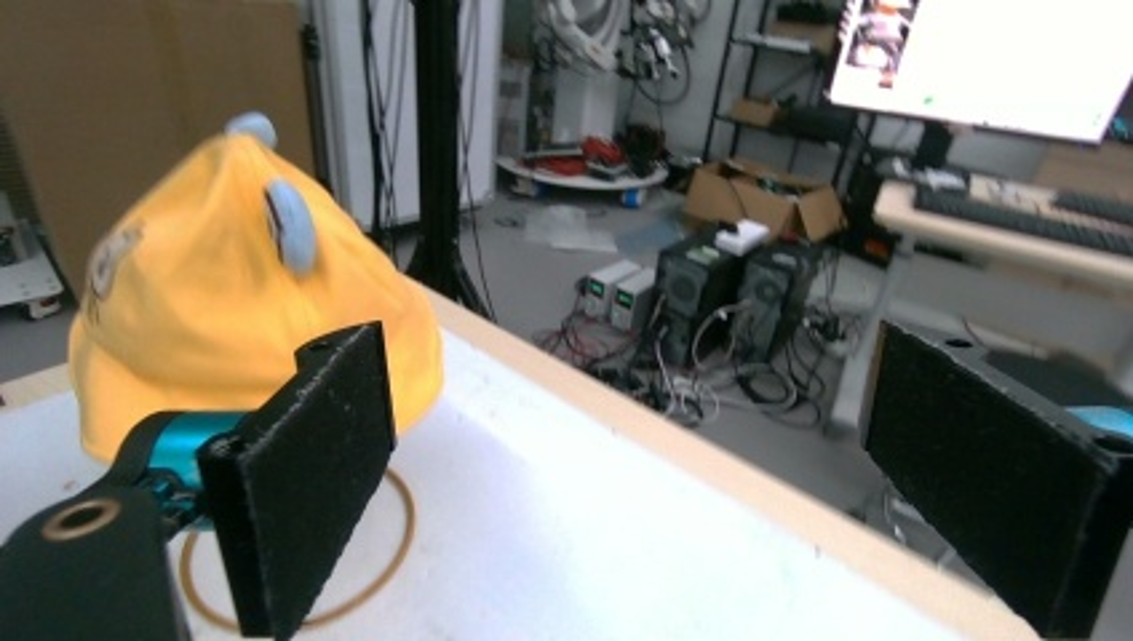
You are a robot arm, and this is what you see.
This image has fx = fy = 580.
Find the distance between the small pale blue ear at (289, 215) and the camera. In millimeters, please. 251 millimeters
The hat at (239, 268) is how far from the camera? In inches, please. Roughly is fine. 10 inches
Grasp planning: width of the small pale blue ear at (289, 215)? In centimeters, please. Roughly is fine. 2 centimeters
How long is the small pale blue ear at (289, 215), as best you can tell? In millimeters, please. 41 millimeters
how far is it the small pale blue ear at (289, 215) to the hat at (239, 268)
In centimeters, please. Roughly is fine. 4 centimeters
